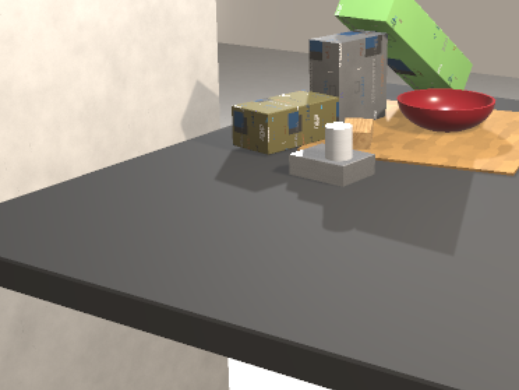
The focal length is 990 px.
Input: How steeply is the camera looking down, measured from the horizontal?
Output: 18 deg.
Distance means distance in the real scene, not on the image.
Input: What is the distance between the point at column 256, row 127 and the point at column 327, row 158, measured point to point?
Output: 5 inches.
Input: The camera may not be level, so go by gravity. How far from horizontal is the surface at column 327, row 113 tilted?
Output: 90 deg.
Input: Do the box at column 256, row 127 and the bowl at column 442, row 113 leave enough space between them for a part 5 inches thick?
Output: No.
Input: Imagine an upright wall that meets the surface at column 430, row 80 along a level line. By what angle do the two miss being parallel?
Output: 56 deg.
